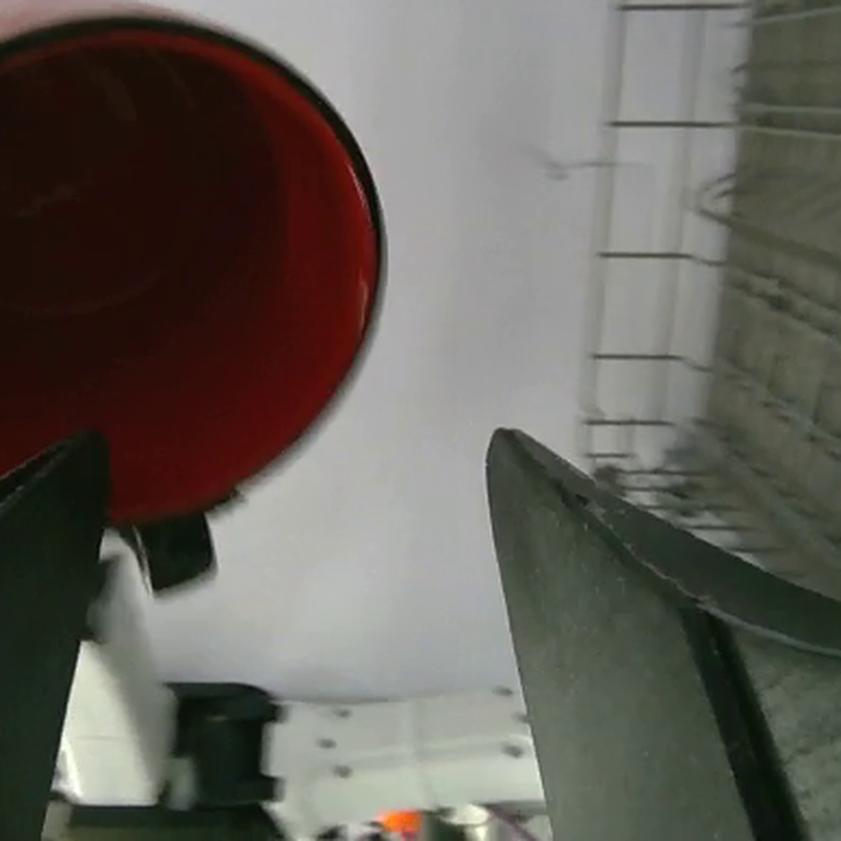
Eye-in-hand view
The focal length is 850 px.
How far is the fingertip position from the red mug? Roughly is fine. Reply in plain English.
10 centimeters away.
